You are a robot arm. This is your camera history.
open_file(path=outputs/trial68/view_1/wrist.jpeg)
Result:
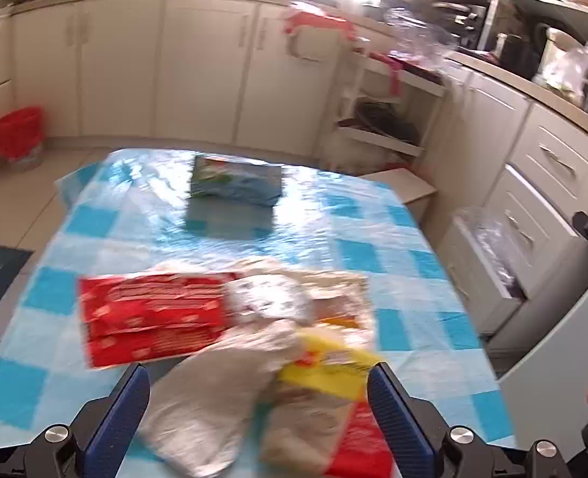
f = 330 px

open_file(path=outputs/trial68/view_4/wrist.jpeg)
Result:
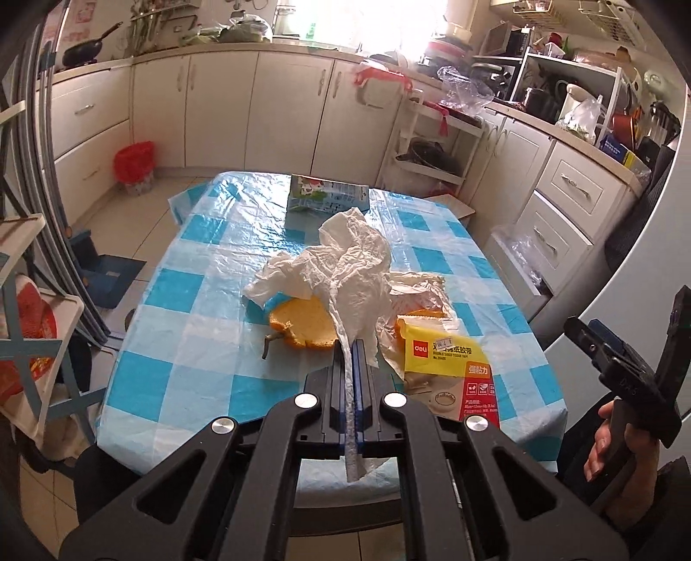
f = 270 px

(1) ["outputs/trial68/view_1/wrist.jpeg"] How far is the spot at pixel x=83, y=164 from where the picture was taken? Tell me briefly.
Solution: Roughly 121.9 centimeters.
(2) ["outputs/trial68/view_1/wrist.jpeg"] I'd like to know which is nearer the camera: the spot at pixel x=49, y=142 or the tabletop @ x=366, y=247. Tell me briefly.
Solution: It's the tabletop @ x=366, y=247.
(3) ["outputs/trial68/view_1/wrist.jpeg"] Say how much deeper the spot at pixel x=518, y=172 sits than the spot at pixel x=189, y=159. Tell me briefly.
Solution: Just about 27.5 centimeters.
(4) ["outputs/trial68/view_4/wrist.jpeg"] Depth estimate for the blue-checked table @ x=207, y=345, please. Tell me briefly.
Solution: The depth is 21.0 centimeters.
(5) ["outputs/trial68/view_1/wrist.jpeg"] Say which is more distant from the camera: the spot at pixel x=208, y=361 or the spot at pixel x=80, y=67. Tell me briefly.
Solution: The spot at pixel x=80, y=67 is more distant.
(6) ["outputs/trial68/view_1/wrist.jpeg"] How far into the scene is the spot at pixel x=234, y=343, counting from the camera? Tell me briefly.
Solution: 22.8 centimeters or so.
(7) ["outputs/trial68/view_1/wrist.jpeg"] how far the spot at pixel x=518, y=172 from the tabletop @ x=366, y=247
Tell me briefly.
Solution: Looks like 68.3 centimeters.
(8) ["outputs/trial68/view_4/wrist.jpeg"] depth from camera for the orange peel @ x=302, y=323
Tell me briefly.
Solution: I'd estimate 23.4 centimeters.
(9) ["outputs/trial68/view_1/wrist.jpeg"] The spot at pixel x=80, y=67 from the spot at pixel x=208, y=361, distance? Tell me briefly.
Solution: roughly 146.9 centimeters
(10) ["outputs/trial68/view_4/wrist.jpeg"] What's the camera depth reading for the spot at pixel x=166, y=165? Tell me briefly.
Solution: About 117.9 centimeters.
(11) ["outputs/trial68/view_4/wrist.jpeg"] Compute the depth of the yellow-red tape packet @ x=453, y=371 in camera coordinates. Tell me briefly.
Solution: The yellow-red tape packet @ x=453, y=371 sits about 20.2 centimeters away.
